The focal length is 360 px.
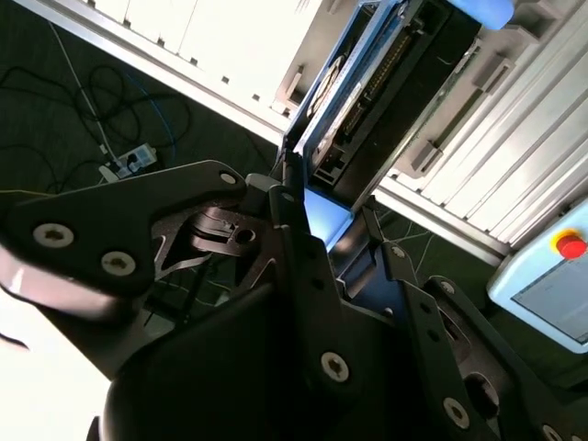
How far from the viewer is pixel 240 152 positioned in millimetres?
1331

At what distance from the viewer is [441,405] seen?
0.070m

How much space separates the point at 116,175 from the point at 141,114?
264mm

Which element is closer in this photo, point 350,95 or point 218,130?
point 350,95

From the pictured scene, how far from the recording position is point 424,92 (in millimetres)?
124

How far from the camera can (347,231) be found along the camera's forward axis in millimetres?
142

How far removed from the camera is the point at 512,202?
0.473 metres

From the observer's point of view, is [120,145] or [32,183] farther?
[32,183]

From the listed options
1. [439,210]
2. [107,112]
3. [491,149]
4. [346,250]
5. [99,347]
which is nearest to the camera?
[99,347]

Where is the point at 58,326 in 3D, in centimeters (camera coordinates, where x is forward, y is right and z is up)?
(6.2, -4.0, -1.9)

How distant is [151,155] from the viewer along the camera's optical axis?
1.339 m

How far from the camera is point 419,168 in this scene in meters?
0.426

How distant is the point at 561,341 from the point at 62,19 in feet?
2.586

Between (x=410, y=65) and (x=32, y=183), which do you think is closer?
(x=410, y=65)

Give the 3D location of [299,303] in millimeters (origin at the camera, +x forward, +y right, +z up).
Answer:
(76, 1, -18)

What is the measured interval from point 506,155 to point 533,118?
0.050 metres

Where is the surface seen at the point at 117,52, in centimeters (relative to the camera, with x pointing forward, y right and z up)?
(40.7, -19.8, 18.8)

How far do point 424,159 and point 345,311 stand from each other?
373 mm

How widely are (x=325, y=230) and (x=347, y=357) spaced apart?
76 mm

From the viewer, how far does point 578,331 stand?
533mm

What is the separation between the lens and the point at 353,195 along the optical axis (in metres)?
0.139

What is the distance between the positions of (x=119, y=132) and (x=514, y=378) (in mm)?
1450

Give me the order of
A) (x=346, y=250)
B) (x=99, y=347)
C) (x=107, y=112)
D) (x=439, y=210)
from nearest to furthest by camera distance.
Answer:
1. (x=99, y=347)
2. (x=346, y=250)
3. (x=439, y=210)
4. (x=107, y=112)
